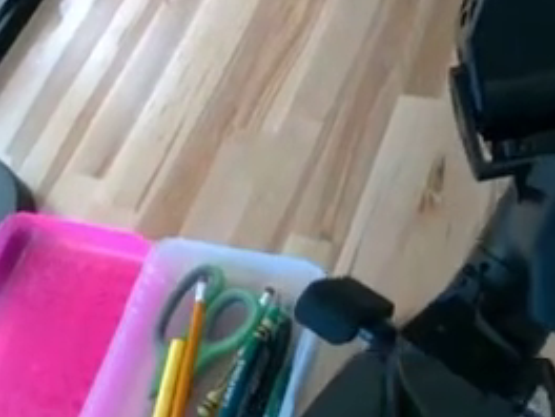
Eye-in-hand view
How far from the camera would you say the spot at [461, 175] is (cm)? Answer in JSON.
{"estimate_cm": 51.0}
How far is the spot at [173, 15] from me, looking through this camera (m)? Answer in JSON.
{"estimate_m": 0.700}
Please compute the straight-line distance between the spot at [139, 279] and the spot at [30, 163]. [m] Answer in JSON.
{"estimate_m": 0.190}
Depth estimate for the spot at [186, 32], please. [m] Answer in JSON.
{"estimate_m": 0.681}
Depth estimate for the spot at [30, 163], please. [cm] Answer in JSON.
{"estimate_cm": 63.8}
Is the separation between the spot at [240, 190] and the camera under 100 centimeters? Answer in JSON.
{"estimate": true}
